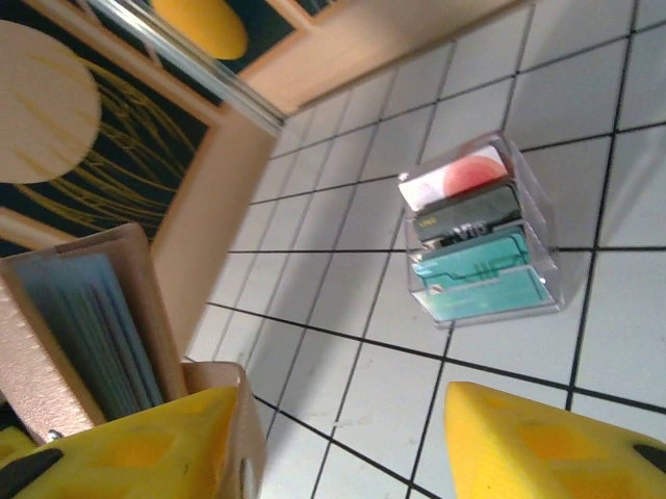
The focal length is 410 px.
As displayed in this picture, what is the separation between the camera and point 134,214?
0.741 meters

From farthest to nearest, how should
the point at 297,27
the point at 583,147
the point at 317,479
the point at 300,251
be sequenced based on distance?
the point at 297,27 → the point at 300,251 → the point at 317,479 → the point at 583,147

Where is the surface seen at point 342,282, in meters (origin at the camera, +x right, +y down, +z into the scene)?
(0.012, 0.033, 0.483)

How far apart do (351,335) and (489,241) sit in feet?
0.630

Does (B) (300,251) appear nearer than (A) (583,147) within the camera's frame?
No

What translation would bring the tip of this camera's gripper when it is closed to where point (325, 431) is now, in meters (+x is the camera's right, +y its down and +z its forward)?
(-0.009, 0.142, 0.311)

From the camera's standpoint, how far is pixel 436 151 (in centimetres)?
46.1

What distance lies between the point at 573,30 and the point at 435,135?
0.160 metres

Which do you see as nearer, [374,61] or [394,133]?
[394,133]

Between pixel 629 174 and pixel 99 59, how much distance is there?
0.794m

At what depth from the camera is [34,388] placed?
0.100 metres

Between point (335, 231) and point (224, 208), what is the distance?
38.3 centimetres

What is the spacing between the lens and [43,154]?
65.7cm

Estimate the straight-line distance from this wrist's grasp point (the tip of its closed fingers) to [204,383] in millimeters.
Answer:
42

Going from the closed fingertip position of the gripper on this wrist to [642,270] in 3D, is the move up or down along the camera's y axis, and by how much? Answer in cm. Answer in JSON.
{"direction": "up", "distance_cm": 2.3}

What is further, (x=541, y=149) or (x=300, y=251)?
(x=300, y=251)

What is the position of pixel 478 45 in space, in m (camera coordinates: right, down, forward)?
(0.173, -0.249, 0.486)

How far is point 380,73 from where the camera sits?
635mm

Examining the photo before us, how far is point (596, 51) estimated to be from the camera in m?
0.361

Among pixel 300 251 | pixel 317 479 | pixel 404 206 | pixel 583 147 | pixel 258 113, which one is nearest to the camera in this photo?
pixel 583 147

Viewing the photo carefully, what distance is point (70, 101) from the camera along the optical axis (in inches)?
26.77

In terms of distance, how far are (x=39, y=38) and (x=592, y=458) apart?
867 mm

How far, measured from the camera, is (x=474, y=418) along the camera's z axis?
73mm

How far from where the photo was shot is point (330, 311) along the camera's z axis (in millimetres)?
477

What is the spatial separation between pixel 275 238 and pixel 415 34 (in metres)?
0.364

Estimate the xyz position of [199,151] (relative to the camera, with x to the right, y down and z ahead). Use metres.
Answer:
(-0.265, -0.204, 0.814)

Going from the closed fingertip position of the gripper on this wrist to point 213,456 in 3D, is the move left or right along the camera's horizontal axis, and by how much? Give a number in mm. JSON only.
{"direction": "left", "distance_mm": 24}
